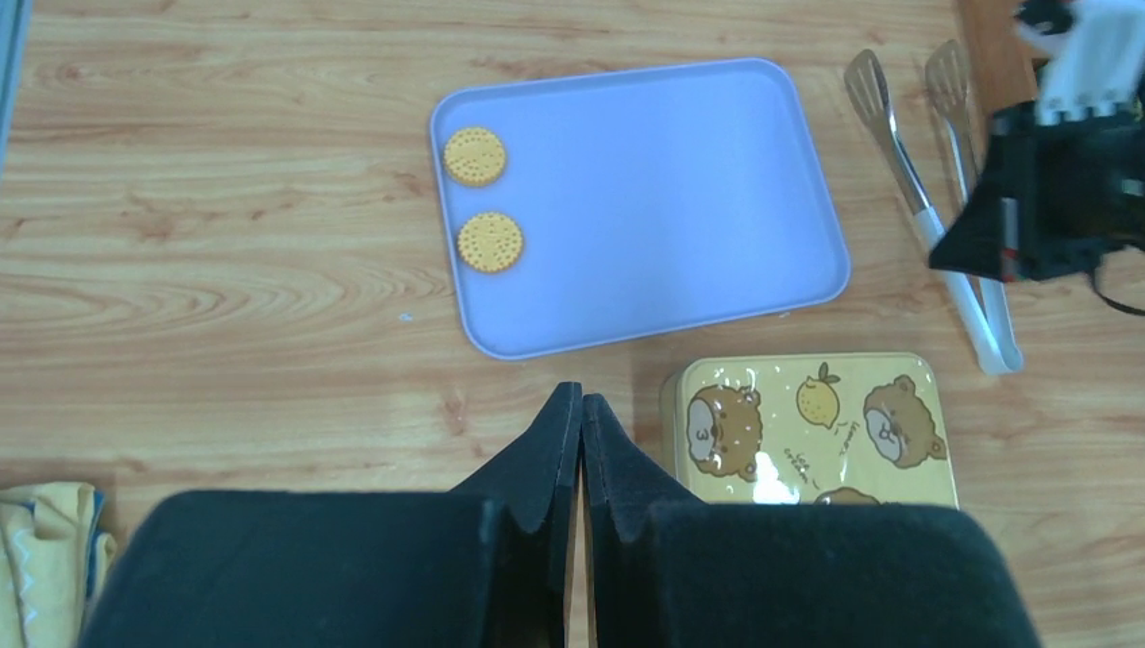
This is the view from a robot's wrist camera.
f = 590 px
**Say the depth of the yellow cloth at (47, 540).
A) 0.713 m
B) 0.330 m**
B

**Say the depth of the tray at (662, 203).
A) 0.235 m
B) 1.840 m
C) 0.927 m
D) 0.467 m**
D

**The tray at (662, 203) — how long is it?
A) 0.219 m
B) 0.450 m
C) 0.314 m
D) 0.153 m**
C

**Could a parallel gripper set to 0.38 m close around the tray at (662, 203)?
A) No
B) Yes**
B

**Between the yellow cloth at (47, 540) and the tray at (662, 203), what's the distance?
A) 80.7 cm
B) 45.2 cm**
B

